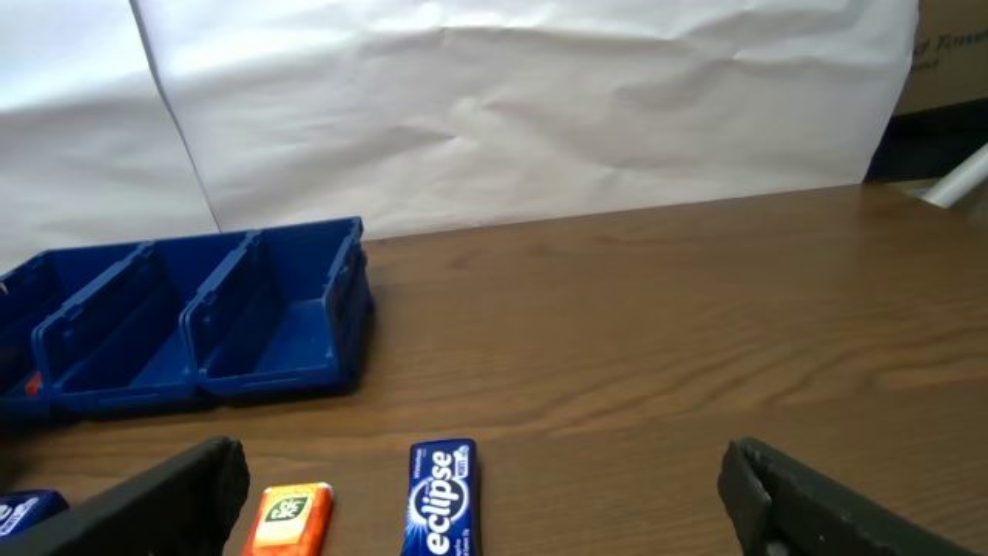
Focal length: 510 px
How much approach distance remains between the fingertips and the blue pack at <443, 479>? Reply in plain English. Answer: Moving straight along its axis, the tool tip reaches the level of the blue pack at <443, 479> after 11.6 cm.
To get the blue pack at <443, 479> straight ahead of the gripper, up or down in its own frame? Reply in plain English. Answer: In the gripper frame, the vertical direction toward the blue pack at <443, 479> is down.
